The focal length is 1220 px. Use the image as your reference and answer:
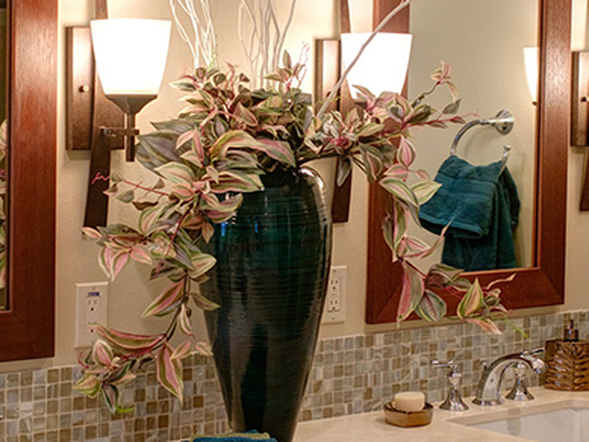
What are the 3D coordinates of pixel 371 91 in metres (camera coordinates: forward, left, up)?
(2.65, -0.17, 0.28)

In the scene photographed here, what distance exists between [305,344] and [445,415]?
581 mm

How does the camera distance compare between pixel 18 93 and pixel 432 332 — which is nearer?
pixel 18 93

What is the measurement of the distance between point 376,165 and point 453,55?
67 cm

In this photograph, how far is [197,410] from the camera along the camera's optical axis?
8.28ft

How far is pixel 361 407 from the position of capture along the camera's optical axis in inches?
110

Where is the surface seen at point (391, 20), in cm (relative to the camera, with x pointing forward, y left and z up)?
(277, -22, 46)

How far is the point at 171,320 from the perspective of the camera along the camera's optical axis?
8.21 ft

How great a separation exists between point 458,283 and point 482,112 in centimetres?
64

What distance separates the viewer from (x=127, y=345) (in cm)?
221

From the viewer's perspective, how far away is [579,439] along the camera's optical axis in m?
2.96

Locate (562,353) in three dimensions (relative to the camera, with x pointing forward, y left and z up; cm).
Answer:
(306, -67, -33)

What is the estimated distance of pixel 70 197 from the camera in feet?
7.72

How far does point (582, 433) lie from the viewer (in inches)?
116

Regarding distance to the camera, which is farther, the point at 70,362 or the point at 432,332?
the point at 432,332

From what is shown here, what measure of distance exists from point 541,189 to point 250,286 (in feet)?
3.60

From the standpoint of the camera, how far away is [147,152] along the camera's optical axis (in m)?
2.17

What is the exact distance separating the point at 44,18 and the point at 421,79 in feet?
3.09

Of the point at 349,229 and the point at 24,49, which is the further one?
the point at 349,229

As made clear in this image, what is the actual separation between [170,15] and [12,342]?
0.72 meters

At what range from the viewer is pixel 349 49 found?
265 cm
